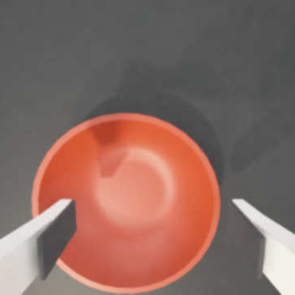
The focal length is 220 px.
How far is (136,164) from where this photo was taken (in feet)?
0.46

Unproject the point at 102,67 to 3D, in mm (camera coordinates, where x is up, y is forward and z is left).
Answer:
(48, 137, 27)

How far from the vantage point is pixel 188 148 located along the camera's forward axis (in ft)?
0.38

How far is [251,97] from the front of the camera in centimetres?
13.8

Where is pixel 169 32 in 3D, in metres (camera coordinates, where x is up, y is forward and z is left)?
(0.069, 0.134, -0.014)

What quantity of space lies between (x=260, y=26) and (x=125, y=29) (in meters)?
0.08

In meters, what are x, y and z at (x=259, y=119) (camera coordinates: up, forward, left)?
(0.018, 0.139, -0.071)

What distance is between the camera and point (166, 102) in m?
0.14

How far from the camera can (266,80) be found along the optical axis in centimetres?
13.6

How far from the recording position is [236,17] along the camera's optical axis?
0.434 ft

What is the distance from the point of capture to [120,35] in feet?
0.44

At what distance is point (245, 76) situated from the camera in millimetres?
136

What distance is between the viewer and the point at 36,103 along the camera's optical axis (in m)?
0.14
